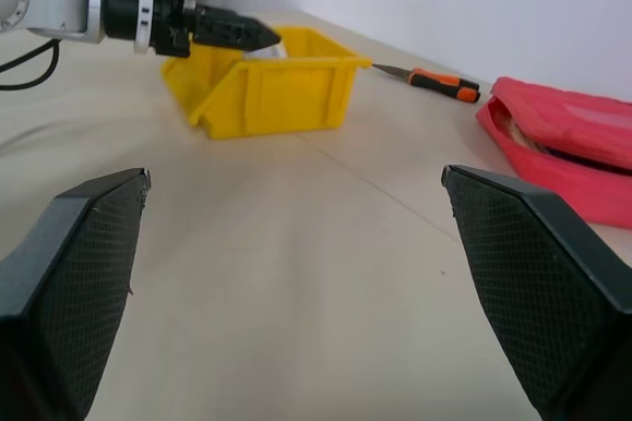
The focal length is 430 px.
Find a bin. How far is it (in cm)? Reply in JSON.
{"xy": [228, 94], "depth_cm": 37.2}
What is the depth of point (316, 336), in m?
0.230
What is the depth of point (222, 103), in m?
0.375
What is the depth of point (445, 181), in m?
0.106
